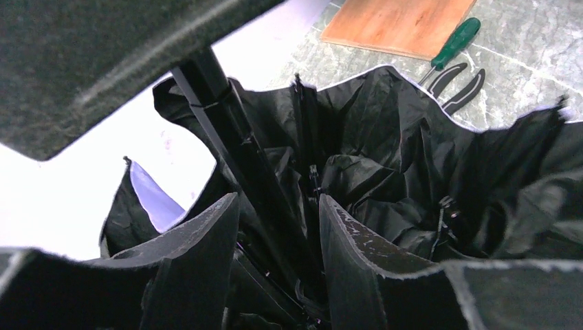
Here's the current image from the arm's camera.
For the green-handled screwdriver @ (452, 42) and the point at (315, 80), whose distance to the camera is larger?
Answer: point at (315, 80)
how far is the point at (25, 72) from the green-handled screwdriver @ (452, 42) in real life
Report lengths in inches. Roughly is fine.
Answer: 19
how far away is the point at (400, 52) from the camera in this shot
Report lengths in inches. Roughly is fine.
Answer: 18
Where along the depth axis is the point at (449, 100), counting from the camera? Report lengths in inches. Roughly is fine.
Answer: 16
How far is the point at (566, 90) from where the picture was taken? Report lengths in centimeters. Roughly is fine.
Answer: 35
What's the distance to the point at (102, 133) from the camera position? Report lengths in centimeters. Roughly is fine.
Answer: 40
